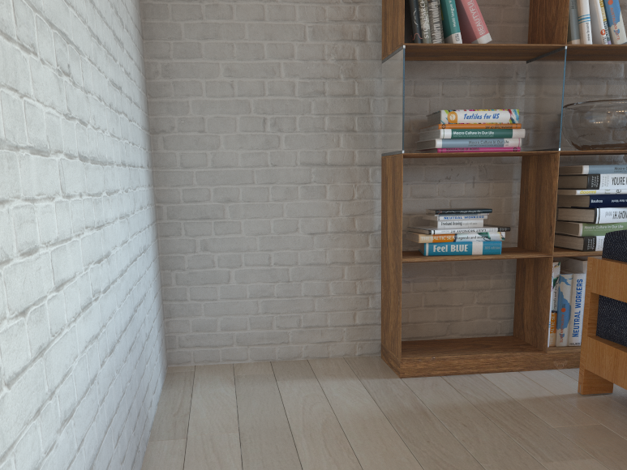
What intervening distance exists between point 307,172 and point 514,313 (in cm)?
119

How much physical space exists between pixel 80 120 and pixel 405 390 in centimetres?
174

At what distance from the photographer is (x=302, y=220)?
328cm

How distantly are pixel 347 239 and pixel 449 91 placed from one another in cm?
80

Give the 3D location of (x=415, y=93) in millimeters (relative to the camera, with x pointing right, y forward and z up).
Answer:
(456, 3310, 617)

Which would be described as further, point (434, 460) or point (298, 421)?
point (298, 421)

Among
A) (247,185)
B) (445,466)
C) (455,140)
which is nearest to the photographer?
(445,466)

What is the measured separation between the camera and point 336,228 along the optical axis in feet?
10.9

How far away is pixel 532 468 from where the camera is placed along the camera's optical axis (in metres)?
1.98

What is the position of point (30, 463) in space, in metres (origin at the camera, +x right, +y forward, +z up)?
(-0.39, 0.93, -0.31)

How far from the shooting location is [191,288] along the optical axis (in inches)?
128

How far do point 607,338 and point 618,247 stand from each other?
0.34 metres

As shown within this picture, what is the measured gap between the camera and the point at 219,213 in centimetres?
323

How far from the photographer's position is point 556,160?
3.00 metres

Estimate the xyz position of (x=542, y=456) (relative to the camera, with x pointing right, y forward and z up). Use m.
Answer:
(0.70, 2.07, -0.67)

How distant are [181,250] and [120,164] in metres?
1.14

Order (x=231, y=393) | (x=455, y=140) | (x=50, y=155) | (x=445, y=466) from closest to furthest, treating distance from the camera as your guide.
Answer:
(x=50, y=155)
(x=445, y=466)
(x=231, y=393)
(x=455, y=140)

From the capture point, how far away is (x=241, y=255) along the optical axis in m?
3.26

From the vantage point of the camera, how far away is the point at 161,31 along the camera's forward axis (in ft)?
10.3

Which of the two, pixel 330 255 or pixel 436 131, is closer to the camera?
pixel 436 131

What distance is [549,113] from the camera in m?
3.08

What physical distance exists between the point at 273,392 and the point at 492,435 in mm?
930

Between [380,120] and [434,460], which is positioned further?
[380,120]
